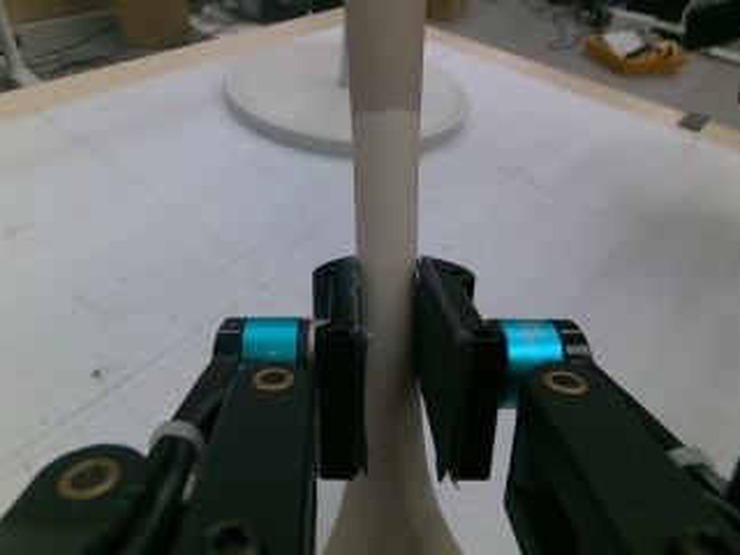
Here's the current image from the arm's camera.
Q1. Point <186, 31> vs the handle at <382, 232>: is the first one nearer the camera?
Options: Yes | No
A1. No

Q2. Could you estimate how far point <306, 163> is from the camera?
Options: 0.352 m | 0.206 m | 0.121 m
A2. 0.352 m

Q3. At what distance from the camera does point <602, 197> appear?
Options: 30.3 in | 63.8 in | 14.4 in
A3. 14.4 in

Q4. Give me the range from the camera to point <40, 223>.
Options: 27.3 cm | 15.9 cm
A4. 27.3 cm

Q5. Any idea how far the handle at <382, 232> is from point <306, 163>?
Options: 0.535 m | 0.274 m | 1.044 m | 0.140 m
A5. 0.274 m

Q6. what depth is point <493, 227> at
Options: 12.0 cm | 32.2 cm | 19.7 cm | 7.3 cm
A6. 32.2 cm

